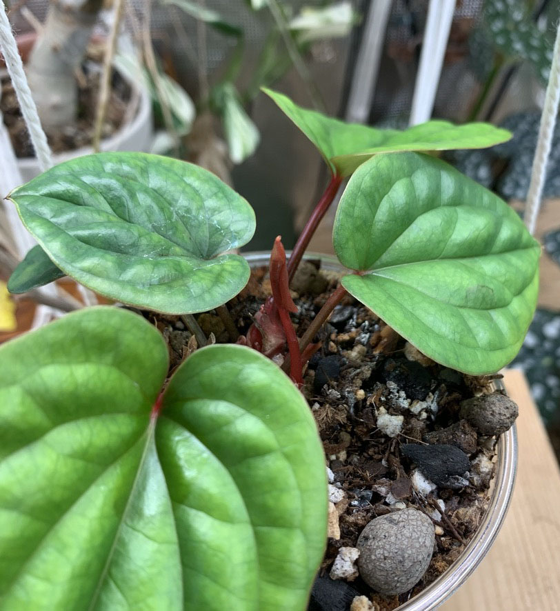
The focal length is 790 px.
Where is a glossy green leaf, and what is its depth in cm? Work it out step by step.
Position in the image: (245, 479)
Opposite edges: (221, 347), (270, 609)
Size in the image = √((270 − 221)² + (609 − 347)²) = 267 px
Physical size ≈ 6.4 cm
Depth = focal length × physical size / size in the image = 790 × 6.4 / 267 = 18.9 cm
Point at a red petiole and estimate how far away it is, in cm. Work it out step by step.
Position in the image: (285, 307)
Opposite edges: (274, 240), (299, 385)
Size in the image = √((299 − 274)² + (385 − 240)²) = 147 px
Physical size ≈ 4.3 cm
Depth = focal length × physical size / size in the image = 790 × 4.3 / 147 = 23.1 cm
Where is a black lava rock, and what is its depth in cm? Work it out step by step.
Position in the image: (438, 462)
Opposite edges: (401, 448), (467, 470)
Size in the image = √((467 − 401)² + (470 − 448)²) = 70 px
Physical size ≈ 2.1 cm
Depth = focal length × physical size / size in the image = 790 × 2.1 / 70 = 23.7 cm
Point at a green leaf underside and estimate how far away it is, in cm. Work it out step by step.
Position in the image: (374, 140)
Opposite edges: (263, 90), (509, 138)
Size in the image = √((509 − 263)² + (138 − 90)²) = 251 px
Physical size ≈ 8.2 cm
Depth = focal length × physical size / size in the image = 790 × 8.2 / 251 = 25.8 cm
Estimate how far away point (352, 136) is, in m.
0.267
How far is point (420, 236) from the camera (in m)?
0.238
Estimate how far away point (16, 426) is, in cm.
18.0
